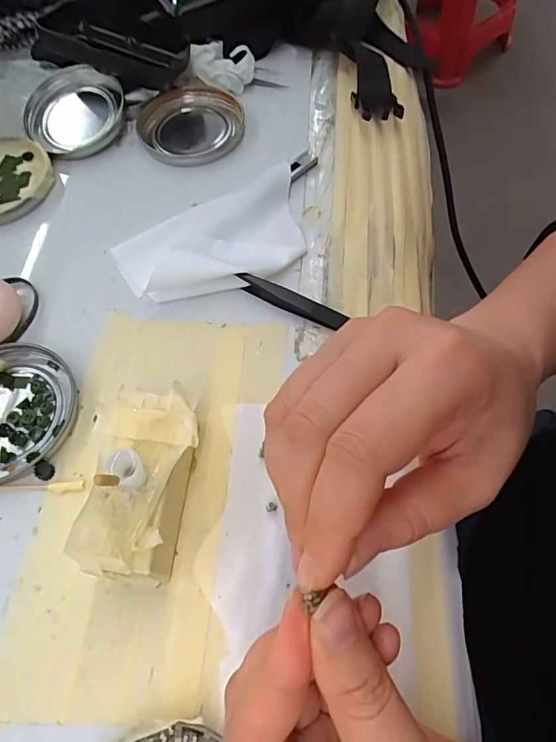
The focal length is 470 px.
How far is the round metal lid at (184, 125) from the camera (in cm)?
35.1
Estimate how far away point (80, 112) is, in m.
0.34
